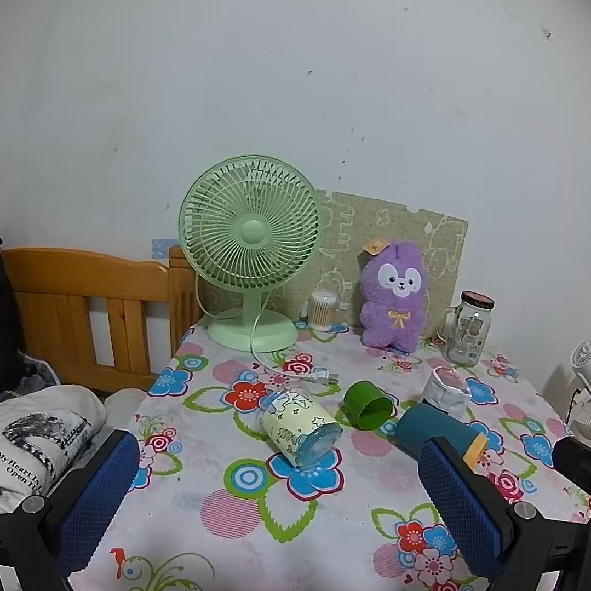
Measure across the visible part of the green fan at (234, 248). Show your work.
Actual size ≈ 20.3 cm
Edge pixels: (179, 238), (306, 263)
Size in pixels = √((306 − 179)² + (263 − 238)²) = 129 px
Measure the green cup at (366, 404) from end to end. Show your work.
Actual size ≈ 5.3 cm
Edge pixels: (351, 420), (381, 390)
Size in pixels = √((381 − 351)² + (420 − 390)²) = 42 px
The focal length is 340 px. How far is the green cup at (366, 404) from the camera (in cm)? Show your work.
Depth = focal length × actual size / size in pixels = 340 × 5.3 / 42 = 42.9 cm
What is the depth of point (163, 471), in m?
0.324
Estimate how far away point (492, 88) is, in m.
0.493
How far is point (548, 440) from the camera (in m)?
0.396
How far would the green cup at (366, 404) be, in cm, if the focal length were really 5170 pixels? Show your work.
Depth = focal length × actual size / size in pixels = 5170 × 5.3 / 42 = 652.4 cm
